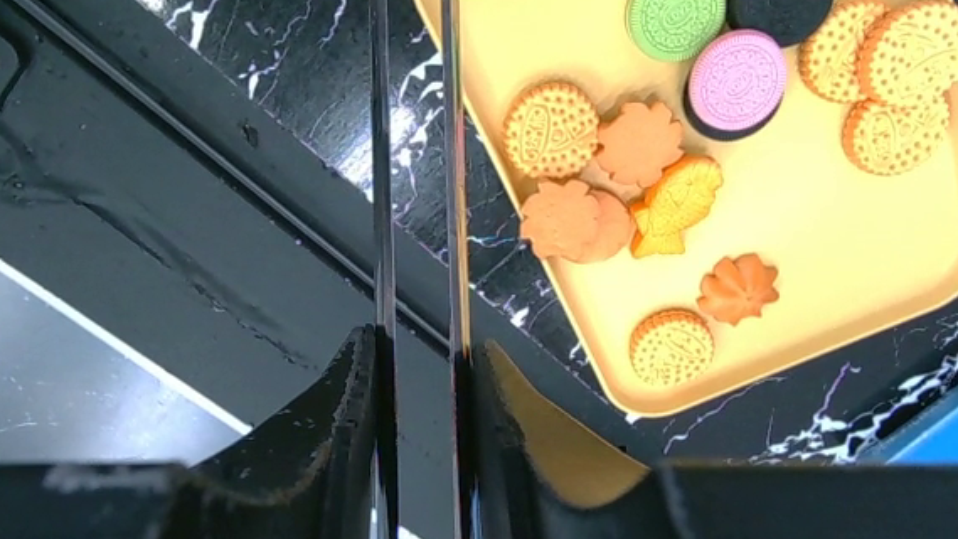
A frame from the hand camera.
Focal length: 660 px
If the orange flower cookie at pixel <738, 287> slid a bit leftward in the camera's view, would the room between it and the gripper become smaller or larger?
smaller
Which side edge of the image, left or right, would the orange flower cookie at pixel <738, 287> reach first if pushed sideways along the shortest route out?
right
